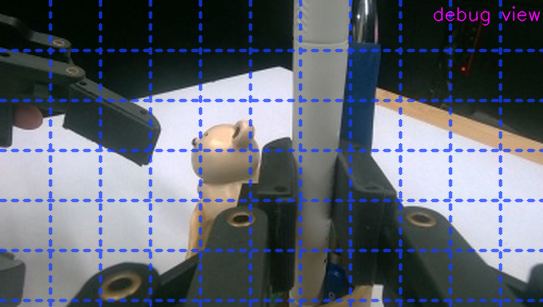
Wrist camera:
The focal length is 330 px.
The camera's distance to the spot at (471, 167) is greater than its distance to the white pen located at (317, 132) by 21.6 cm.
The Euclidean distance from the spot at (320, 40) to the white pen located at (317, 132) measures 2.1 cm.
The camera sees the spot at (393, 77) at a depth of 141.4 cm.
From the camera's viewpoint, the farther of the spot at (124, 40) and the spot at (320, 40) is the spot at (124, 40).
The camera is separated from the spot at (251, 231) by 6.1 cm.
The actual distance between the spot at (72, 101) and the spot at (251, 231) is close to 11.7 cm.
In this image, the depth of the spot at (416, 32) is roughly 131.3 cm.
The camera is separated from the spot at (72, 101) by 13.9 cm.
